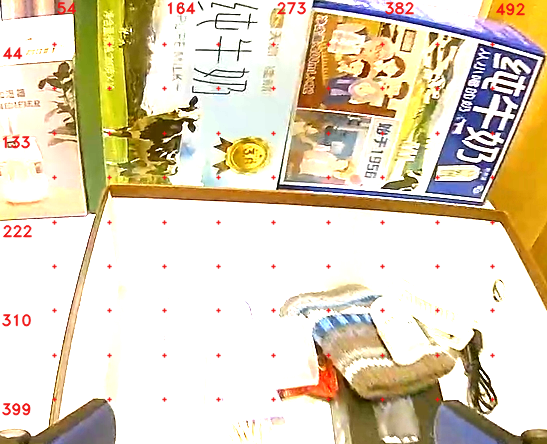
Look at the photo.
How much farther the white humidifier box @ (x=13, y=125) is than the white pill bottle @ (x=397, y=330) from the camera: 3.3 inches.
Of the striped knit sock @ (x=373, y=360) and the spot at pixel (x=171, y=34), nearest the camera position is the striped knit sock @ (x=373, y=360).
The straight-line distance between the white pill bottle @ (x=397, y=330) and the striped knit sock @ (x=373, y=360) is 1.1 inches.
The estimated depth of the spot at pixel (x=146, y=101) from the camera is 17.4 inches.
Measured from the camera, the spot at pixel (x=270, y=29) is 16.5 inches away.
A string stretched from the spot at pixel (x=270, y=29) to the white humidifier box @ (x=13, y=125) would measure 9.9 inches.
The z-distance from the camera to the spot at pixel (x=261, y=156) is 20.1 inches.
